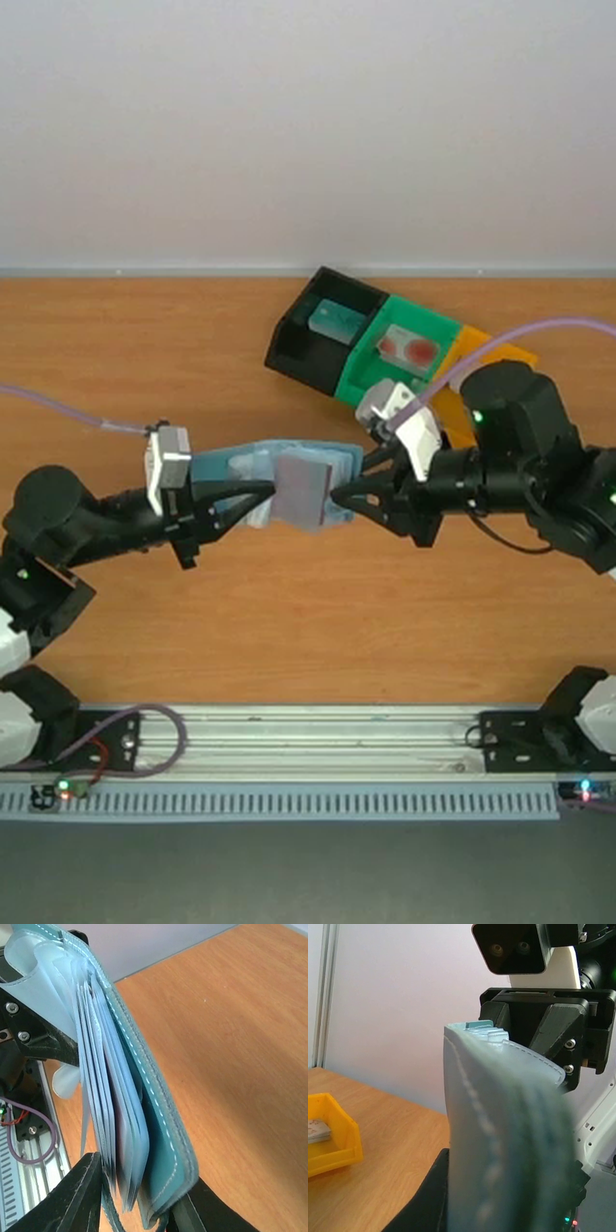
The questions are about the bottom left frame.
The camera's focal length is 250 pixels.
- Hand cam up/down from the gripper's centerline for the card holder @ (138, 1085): up
